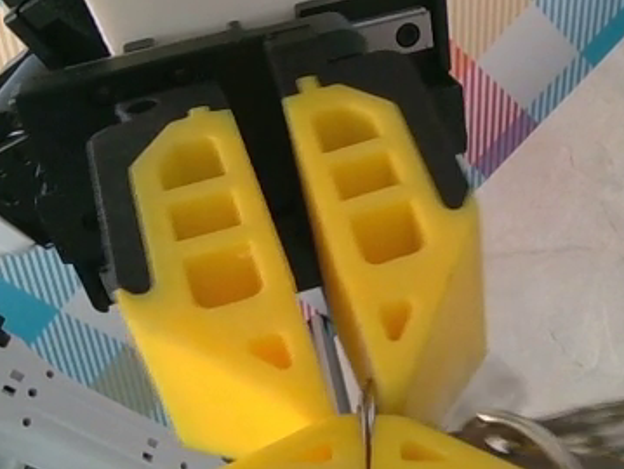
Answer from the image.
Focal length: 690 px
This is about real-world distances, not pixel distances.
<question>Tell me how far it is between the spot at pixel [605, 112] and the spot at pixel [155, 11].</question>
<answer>Somewhere around 57.5 centimetres.</answer>
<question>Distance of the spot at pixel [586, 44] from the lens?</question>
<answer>Looks like 73.6 centimetres.</answer>
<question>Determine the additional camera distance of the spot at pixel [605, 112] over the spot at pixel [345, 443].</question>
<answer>by 54.5 centimetres</answer>
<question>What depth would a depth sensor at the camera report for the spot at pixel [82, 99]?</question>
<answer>Depth: 13.9 centimetres.</answer>
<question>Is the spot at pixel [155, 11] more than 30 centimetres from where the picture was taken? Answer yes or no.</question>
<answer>No.</answer>
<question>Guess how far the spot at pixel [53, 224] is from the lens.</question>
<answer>Looks like 15.3 centimetres.</answer>
